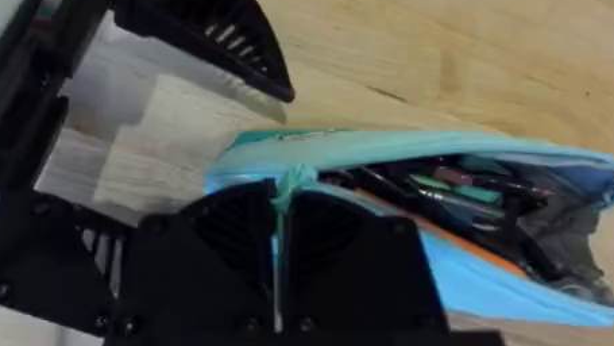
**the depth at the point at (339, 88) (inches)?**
Somewhere near 13.4 in.

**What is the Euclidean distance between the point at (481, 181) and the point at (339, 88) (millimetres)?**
I'd say 117 mm.

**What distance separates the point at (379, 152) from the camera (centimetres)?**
Estimated at 22.0 cm.

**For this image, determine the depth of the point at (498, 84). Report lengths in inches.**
Approximately 14.4 in.

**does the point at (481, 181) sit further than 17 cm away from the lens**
yes

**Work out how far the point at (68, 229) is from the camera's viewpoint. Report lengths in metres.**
The camera is 0.169 m from the point at (68, 229).

